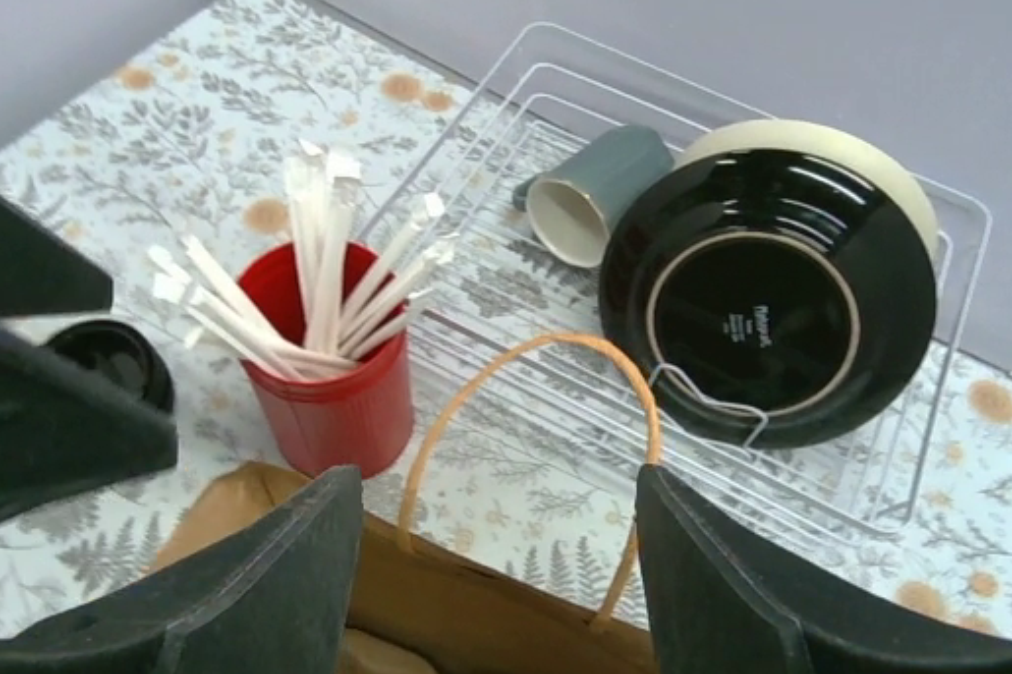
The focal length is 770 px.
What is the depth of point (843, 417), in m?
0.526
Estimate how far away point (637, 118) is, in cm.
69.9
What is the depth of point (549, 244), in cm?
64.9
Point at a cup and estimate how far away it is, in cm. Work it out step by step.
Pixel: (574, 201)
Edge pixels: (540, 238), (667, 145)
Apparent size = √((667 - 540)² + (238 - 145)²) = 157 px
Actual size ≈ 12.6 cm
Distance from the camera = focal length × actual size / apparent size = 770 × 12.6 / 157 = 61.8 cm
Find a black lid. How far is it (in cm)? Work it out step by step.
Pixel: (103, 346)
Edge pixels: (71, 328), (171, 383)
Apparent size = √((171 - 71)² + (383 - 328)²) = 114 px
Actual size ≈ 7.8 cm
Distance from the camera = focal length × actual size / apparent size = 770 × 7.8 / 114 = 52.7 cm
